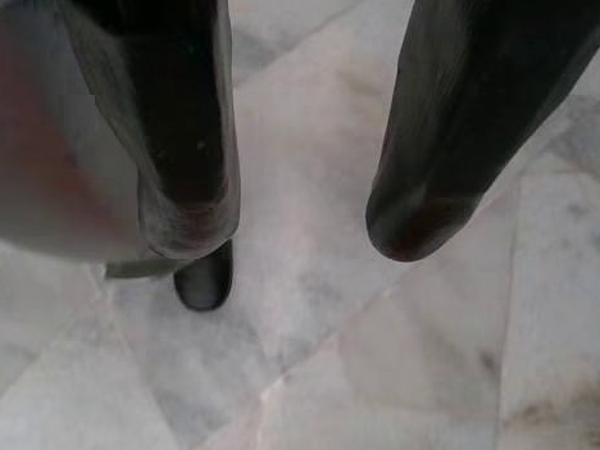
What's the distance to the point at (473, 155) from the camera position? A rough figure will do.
7cm
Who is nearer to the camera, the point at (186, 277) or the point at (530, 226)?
The point at (186, 277)
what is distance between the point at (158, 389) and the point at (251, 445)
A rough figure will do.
12cm
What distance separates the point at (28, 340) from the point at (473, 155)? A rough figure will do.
60cm
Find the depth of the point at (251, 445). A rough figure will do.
55cm
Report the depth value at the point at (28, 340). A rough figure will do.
55cm
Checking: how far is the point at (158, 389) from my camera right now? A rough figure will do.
55cm
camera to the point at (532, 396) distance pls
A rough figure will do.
61cm
